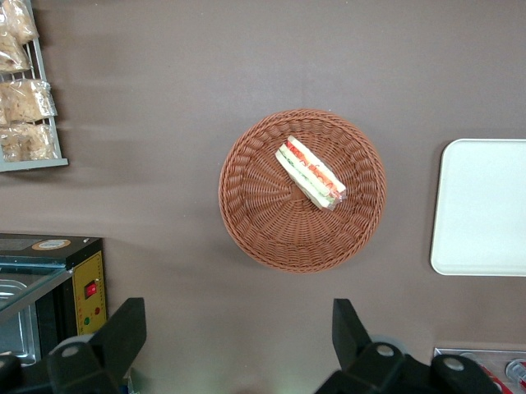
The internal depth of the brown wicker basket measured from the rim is 4.8cm.
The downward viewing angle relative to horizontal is 80 deg.
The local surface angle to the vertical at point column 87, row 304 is 1 deg.
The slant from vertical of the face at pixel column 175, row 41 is 90 deg.
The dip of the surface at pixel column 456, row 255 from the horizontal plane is 1 deg.
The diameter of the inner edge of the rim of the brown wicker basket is 27.7cm.
